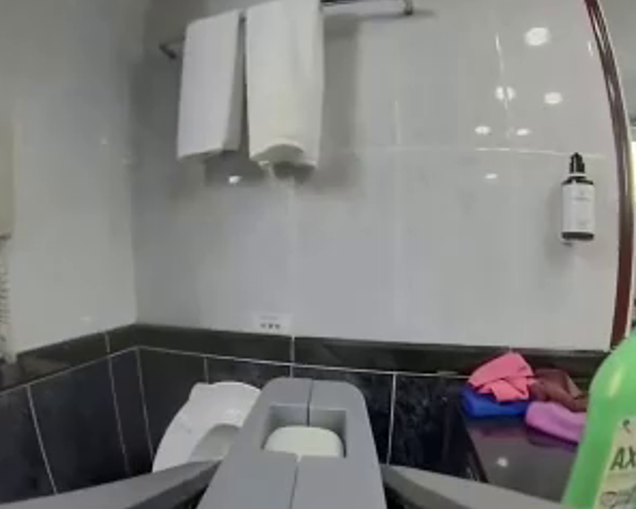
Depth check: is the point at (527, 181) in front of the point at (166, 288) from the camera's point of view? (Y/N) Y
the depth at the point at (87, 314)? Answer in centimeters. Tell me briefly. It's about 64.2 cm away.
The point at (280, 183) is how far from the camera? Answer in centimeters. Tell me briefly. Somewhere near 70.2 cm.
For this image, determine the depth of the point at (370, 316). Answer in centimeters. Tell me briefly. Around 65.5 cm.
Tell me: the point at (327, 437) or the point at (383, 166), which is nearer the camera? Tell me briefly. Closer: the point at (327, 437)
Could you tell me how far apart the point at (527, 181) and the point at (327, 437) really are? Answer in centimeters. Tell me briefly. Looks like 67.4 cm.
